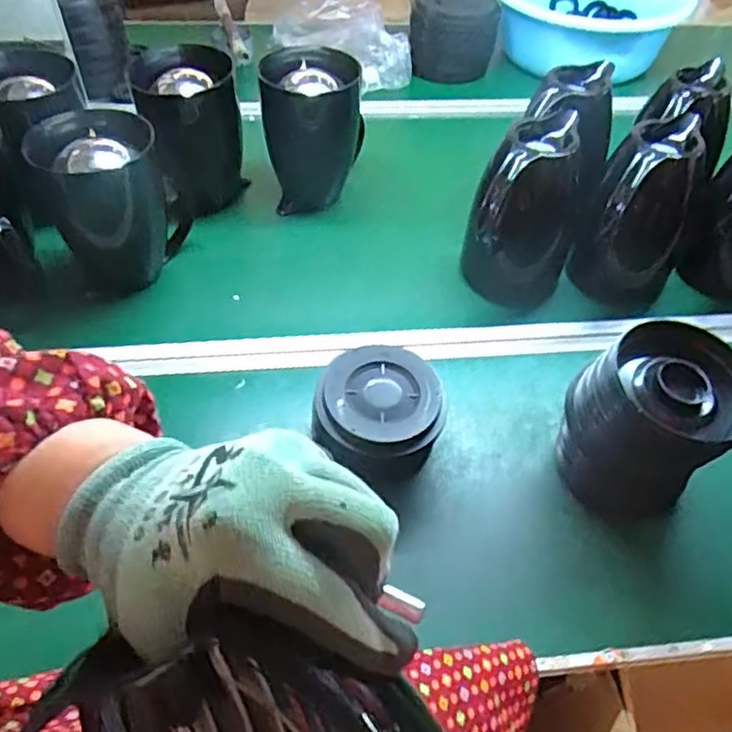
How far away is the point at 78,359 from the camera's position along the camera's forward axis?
1.016 ft

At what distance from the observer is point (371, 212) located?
914 millimetres

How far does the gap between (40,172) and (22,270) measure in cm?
16.0

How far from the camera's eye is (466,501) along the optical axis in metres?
0.632

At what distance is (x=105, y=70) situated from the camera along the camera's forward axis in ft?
3.300

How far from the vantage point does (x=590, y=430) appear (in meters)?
0.600

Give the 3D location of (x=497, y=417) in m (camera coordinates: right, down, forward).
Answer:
(0.142, 0.055, 0.695)

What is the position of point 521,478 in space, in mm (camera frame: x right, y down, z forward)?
(157, 114, 650)

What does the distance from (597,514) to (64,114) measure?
0.700 metres

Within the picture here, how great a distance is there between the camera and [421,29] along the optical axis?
1.097 metres

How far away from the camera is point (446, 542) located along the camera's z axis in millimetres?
603

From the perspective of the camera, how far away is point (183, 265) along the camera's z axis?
2.767 ft

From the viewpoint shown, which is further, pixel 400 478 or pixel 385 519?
pixel 400 478

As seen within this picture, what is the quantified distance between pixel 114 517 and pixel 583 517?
49.1 centimetres

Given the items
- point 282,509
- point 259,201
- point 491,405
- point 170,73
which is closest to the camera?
point 282,509

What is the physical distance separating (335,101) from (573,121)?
1.005ft

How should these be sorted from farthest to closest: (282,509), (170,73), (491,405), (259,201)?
1. (259,201)
2. (170,73)
3. (491,405)
4. (282,509)

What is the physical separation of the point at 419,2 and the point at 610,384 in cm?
83.6

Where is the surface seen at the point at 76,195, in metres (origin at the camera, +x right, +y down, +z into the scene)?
(-0.314, -0.185, 0.702)

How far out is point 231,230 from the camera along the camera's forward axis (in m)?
0.884

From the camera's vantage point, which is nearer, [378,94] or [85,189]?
[85,189]

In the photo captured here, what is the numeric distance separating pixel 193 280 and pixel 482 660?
578 millimetres

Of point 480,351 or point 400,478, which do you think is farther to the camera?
point 480,351
